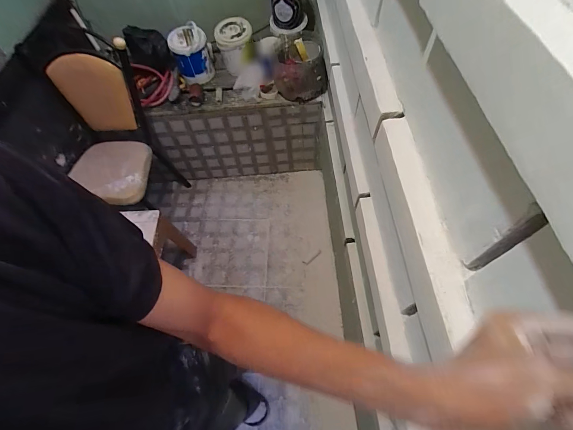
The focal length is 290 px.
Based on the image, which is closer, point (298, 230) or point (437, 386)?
point (437, 386)

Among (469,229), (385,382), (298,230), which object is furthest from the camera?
(298,230)

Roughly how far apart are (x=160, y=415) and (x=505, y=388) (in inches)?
15.83

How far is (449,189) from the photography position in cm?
45.2

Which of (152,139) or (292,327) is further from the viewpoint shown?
(152,139)

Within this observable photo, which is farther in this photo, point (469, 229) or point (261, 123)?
point (261, 123)

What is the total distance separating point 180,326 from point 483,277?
0.38 m

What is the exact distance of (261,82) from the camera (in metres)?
1.40

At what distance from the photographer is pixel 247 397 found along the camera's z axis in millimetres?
1236

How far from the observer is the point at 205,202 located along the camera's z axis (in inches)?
69.34

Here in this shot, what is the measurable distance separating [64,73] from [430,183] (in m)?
1.37

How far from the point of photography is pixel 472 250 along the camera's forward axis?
1.283ft

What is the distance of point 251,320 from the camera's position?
330 millimetres

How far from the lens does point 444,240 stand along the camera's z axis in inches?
17.21

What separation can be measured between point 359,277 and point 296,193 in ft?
3.04

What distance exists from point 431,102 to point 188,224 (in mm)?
1463

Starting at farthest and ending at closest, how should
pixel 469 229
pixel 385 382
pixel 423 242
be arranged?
pixel 423 242 → pixel 469 229 → pixel 385 382

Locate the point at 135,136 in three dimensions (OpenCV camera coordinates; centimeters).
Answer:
(-69.9, -36.5, 136.2)

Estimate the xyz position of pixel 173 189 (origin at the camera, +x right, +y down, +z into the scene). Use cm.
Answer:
(-69.3, -15.5, 180.6)

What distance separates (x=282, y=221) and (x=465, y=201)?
4.375 feet

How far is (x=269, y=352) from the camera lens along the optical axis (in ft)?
0.97

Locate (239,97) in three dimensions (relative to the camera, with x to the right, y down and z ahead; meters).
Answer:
(-0.226, -0.561, 1.407)

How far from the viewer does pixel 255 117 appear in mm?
1457
